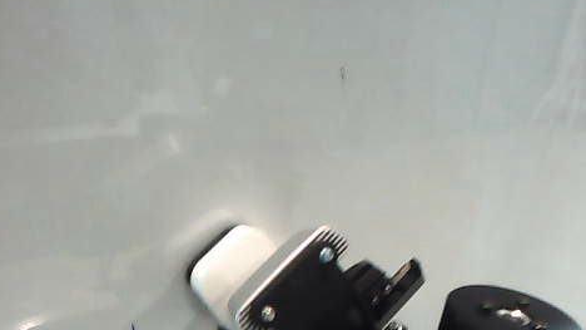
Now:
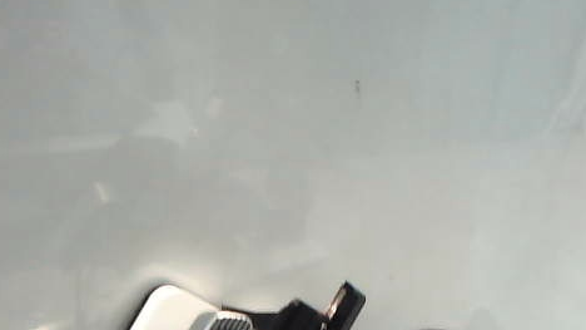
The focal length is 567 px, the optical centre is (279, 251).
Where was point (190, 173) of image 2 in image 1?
[178, 164]
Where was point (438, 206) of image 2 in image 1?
[426, 196]
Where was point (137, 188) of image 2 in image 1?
[124, 179]
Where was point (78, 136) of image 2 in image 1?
[63, 125]
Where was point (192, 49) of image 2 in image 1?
[178, 38]
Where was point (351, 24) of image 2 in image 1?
[337, 13]
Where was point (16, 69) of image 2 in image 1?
[0, 58]
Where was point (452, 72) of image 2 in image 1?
[438, 61]
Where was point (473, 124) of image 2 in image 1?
[460, 114]
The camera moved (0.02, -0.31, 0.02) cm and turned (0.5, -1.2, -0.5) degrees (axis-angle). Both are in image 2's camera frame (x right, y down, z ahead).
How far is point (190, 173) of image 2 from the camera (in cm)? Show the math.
In image 1: (178, 164)
Lens distortion: small
With the camera's turn undone = (178, 164) rotated by (-0.5, 1.2, 0.5) degrees = (191, 169)
Disparity in y = 169 - 173 = -4 px, too small to triangulate
Depth ≈ 35.3 cm
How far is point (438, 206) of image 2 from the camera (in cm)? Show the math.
In image 1: (426, 196)
Lens distortion: small
With the camera's turn undone = (426, 196) rotated by (-0.5, 1.2, 0.5) degrees = (439, 202)
Disparity in y = 202 - 206 = -4 px, too small to triangulate
Depth ≈ 47.8 cm
